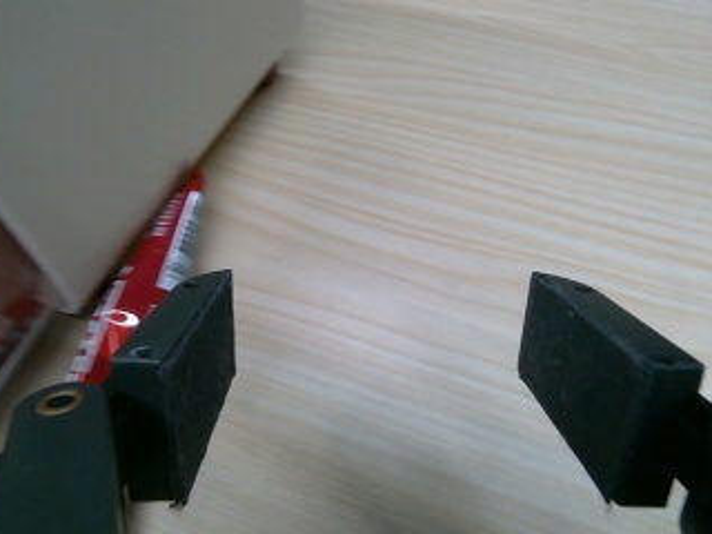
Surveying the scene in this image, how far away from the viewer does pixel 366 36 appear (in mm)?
243

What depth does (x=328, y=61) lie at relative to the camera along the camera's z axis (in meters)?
0.228

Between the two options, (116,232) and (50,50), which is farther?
(116,232)

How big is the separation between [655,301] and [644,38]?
0.545 feet

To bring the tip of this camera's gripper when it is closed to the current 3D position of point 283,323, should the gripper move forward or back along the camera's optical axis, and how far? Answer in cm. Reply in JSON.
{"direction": "forward", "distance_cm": 3.3}

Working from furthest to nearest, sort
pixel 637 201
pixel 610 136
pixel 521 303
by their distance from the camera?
pixel 610 136
pixel 637 201
pixel 521 303

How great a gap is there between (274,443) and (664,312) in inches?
4.96

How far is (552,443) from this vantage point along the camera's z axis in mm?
130

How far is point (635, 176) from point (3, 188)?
0.672 ft

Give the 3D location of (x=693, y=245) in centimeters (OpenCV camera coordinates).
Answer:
(11.7, -0.7, 17.3)

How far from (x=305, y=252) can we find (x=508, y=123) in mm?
108

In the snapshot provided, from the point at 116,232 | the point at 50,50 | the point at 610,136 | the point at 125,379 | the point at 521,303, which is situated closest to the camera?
the point at 125,379

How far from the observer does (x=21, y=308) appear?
0.109 meters

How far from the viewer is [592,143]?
0.203 metres

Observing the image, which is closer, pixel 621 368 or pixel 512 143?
pixel 621 368

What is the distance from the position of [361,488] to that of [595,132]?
17.2 centimetres

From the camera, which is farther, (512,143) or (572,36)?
(572,36)

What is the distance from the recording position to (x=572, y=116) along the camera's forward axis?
0.213m

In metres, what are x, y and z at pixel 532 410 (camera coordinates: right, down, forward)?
(0.048, 0.039, 0.135)

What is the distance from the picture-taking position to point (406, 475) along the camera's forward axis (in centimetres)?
12.3

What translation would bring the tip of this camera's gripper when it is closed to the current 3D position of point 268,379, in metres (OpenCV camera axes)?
(-0.028, 0.025, 0.023)

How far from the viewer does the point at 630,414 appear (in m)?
0.070

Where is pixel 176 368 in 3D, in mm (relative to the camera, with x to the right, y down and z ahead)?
(-25, 14, 67)

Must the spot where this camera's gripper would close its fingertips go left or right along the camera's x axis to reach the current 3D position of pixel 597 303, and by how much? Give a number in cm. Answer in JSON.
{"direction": "right", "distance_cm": 3.9}

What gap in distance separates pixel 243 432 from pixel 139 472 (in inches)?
2.41

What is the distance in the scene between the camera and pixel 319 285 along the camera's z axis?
0.507 ft

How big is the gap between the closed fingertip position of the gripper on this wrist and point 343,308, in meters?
0.039
